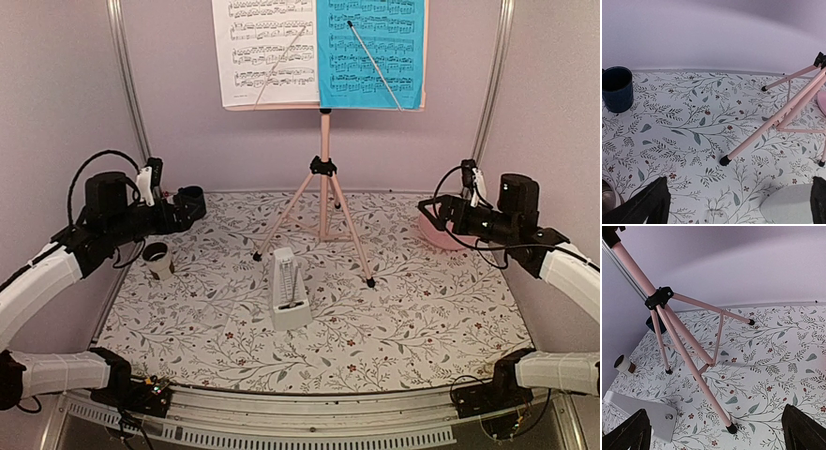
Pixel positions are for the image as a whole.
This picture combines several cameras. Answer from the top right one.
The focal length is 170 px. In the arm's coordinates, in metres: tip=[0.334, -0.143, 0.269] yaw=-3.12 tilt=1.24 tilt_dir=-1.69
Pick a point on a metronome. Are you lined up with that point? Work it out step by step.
Metronome: pixel (790, 209)
Where the gripper would land, going straight down: (690, 217)
Error right in the picture ≈ 0.166 m
Error up in the picture ≈ 0.011 m
Picture right, in the arm's axes = (cos(yaw), sin(yaw)) = (cos(-3.12), sin(-3.12)) = (-1.000, -0.022)
Picture up, in the arm's axes = (-sin(yaw), cos(yaw)) = (0.022, -1.000)
Move = error right * picture right + error up * picture up = 0.166 * (-1.000, -0.022) + 0.011 * (0.022, -1.000) = (-0.166, -0.015) m
Target = tip + move = (0.334, -0.143) + (-0.166, -0.015) = (0.168, -0.158) m
Length of the move = sqrt((-0.166)^2 + (-0.015)^2) = 0.167 m
Lined up (within 0.02 m)? 0.167 >= 0.02, so no
